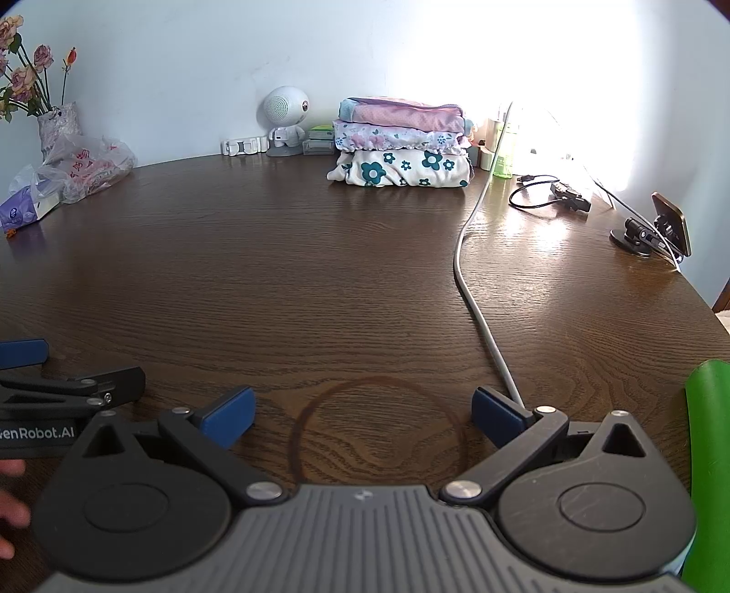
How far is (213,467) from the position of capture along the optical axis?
2.45 inches

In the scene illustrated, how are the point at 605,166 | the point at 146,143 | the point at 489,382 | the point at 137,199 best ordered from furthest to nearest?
the point at 146,143, the point at 605,166, the point at 137,199, the point at 489,382

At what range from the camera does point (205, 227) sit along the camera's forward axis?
32.8 cm

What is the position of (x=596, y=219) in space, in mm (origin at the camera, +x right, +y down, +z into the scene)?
(312, -122, 376)

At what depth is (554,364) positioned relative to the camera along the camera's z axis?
181 mm

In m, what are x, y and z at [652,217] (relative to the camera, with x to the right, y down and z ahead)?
(0.675, -0.216, 0.574)

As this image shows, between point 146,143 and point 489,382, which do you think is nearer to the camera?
point 489,382

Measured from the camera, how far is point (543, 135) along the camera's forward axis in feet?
1.768

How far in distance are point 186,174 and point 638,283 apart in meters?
0.676

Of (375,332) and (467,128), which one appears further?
(467,128)

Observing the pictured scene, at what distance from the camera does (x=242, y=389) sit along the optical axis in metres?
0.127

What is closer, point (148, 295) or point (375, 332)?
point (375, 332)

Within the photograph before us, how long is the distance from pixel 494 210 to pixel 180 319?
0.338m

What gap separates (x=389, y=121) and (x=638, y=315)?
333 millimetres

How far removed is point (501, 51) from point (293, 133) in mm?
422

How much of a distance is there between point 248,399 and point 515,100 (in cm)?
66.3

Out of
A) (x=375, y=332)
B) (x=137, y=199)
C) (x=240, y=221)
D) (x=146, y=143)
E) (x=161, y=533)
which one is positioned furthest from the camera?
(x=146, y=143)

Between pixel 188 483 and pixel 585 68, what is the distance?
772 millimetres

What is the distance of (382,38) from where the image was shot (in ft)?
1.568

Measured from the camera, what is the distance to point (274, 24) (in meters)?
0.467

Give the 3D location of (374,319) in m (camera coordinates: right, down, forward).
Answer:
(0.005, 0.007, 0.213)

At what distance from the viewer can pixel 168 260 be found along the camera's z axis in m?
0.273

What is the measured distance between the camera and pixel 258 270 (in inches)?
10.14
